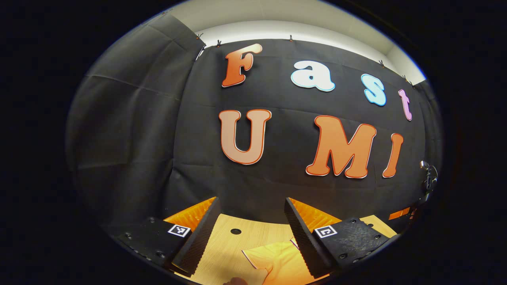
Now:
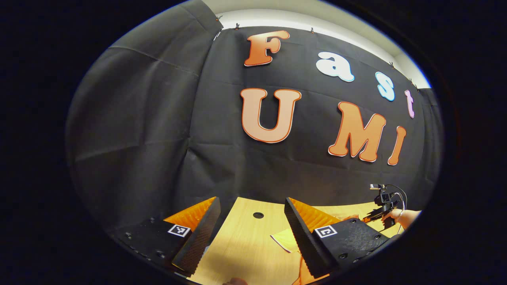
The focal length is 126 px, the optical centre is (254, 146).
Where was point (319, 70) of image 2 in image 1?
[294, 83]
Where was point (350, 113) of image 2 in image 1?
[330, 128]
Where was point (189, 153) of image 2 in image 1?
[173, 172]
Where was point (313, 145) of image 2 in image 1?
[290, 165]
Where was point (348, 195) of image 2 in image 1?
[336, 214]
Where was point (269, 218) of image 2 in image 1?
[246, 234]
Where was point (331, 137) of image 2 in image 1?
[309, 156]
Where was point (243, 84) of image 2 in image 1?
[221, 106]
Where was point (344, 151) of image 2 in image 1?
[326, 170]
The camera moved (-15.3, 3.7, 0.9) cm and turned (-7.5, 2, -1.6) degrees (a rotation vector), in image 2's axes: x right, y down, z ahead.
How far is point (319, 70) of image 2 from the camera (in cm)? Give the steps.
Match in image 1: (294, 83)
Lens distortion: too large to triangulate
Depth by eye ~ 49.6 cm
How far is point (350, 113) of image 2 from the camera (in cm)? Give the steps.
Match in image 1: (330, 128)
Lens distortion: too large to triangulate
Depth by eye ~ 49.0 cm
